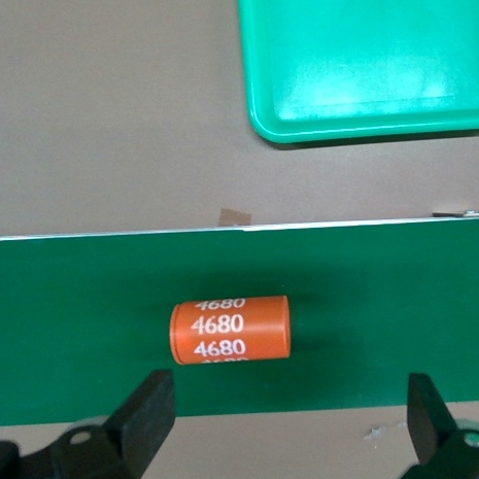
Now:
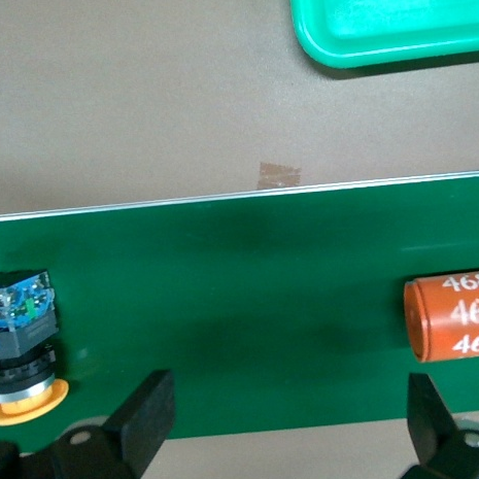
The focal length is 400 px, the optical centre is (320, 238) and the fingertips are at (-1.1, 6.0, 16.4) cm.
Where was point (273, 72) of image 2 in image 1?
[233, 143]
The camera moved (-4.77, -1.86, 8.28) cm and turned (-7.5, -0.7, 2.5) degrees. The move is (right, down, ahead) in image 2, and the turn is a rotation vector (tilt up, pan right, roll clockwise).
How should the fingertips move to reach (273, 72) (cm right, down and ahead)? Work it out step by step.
Match in image 1: (233, 143)
Lens distortion: small
Without the rotation = (233, 143) rotated by (7.5, 0.7, -2.5) degrees = (229, 90)
Parallax in x = 229 - 273 = -44 px
Pixels from centre = 229 - 320 = -91 px
Depth = (focal length * move right - pixels from centre * move ahead) / parallax = (400 * (-4.77) - (-91) * 8.28) / (-44) = (-1908 - (-753.48)) / (-44) = -1154.52 / (-44) = 26.2 cm
Right of the camera = (x - centre x) * depth / focal length = (273 - 320) * 26.2 / 400 = -3.1 cm
Down from the camera = (y - centre y) * depth / focal length = (72 - 238) * 26.2 / 400 = -10.9 cm
From the fingertips = (right, down, depth) - fingertips = (-3.1, -10.9, 26.2) - (-1.1, 6.0, 16.4) = (-2.0, -16.9, 9.8) cm
Between the fingers? no
